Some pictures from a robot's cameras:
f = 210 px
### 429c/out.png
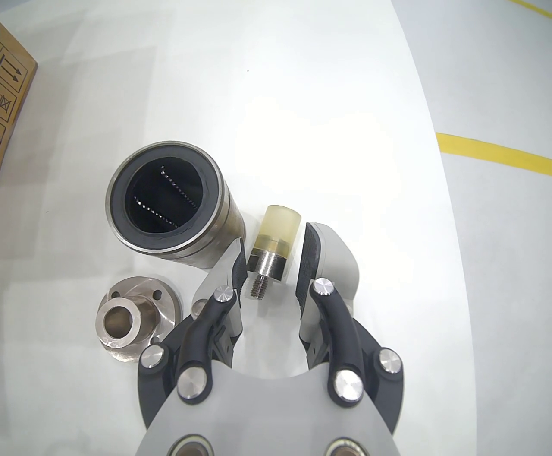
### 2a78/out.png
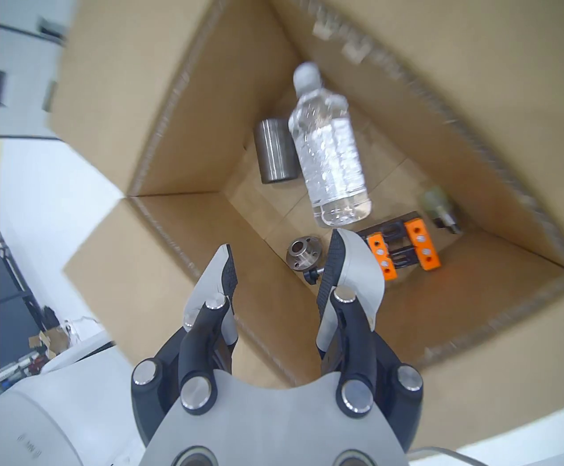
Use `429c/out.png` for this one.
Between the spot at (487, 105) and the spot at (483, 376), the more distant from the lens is the spot at (487, 105).
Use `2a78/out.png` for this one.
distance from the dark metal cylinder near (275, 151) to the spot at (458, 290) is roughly 236 mm
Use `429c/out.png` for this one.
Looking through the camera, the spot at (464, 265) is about 716 mm away.
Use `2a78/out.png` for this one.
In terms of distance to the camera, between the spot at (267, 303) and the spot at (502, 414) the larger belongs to the spot at (267, 303).
